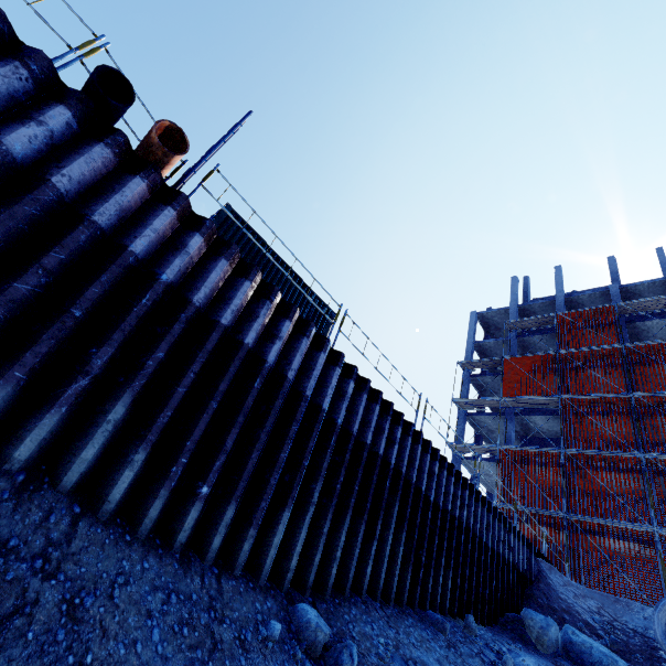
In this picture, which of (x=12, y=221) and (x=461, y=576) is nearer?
(x=12, y=221)

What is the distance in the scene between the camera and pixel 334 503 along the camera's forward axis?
635 centimetres

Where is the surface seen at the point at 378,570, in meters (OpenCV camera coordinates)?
(0.89, 4.67, 7.05)

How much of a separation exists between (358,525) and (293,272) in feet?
30.7

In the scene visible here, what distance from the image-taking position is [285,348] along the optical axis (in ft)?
20.4

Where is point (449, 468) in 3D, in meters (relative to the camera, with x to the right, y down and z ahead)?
(3.26, 3.79, 10.04)

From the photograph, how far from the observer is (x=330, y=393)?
6703 mm

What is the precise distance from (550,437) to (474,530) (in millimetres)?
24361

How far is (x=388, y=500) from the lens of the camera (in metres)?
7.76

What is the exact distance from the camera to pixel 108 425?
3.91 m

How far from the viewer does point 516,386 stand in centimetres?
2823

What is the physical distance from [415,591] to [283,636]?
4.49m

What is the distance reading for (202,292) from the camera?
5.00m

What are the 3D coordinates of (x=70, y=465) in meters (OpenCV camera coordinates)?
(-2.71, 1.36, 3.61)

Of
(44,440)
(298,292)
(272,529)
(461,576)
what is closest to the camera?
(44,440)

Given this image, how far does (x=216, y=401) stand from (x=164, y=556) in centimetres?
184

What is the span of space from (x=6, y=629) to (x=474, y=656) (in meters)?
8.12

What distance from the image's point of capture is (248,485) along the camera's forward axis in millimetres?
5271

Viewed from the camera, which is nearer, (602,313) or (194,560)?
(194,560)

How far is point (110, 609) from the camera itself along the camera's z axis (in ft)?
10.3

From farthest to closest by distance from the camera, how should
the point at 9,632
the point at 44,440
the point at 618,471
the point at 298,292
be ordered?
1. the point at 618,471
2. the point at 298,292
3. the point at 44,440
4. the point at 9,632

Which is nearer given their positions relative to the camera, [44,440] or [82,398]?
[44,440]

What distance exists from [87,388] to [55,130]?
2.98m
